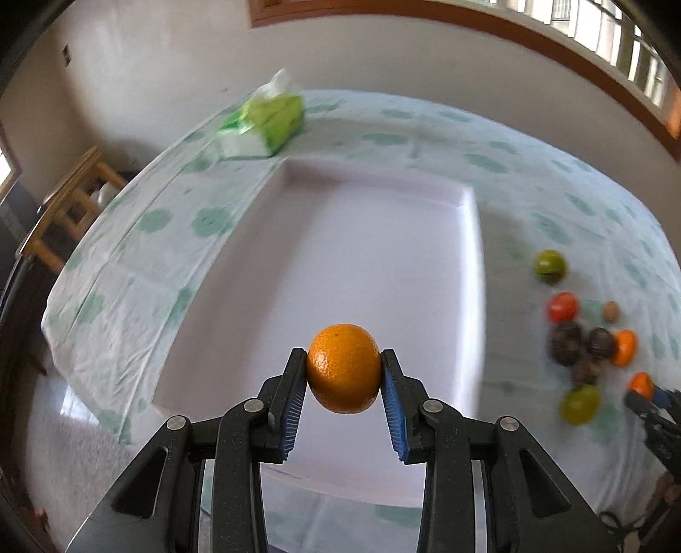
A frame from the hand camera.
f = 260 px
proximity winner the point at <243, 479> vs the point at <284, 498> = point at <243, 479>
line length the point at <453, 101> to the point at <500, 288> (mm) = 669
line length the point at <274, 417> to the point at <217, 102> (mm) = 1199
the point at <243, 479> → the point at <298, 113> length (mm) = 445
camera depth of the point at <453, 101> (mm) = 564
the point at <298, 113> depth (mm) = 348
